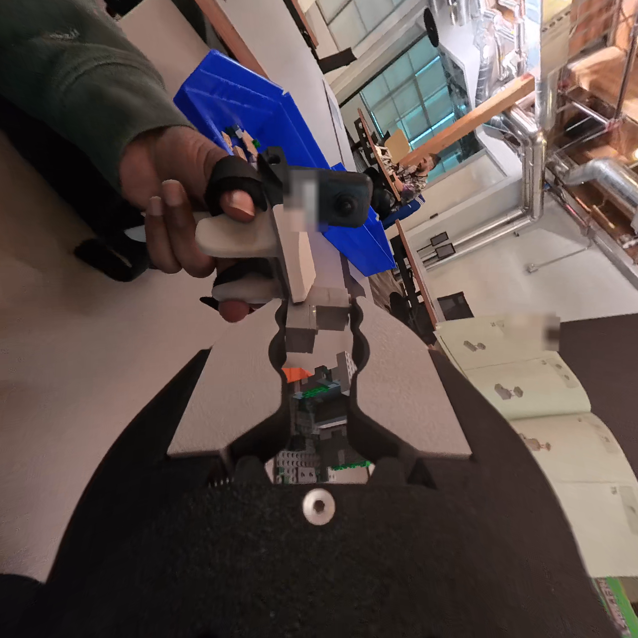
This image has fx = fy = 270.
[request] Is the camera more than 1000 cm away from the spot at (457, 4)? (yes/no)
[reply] no
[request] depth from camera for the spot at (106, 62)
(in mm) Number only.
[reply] 173
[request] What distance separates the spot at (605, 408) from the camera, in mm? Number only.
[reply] 415
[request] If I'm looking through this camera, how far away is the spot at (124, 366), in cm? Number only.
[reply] 21
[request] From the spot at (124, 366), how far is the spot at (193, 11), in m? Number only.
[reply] 0.80
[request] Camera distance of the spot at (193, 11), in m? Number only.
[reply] 0.58
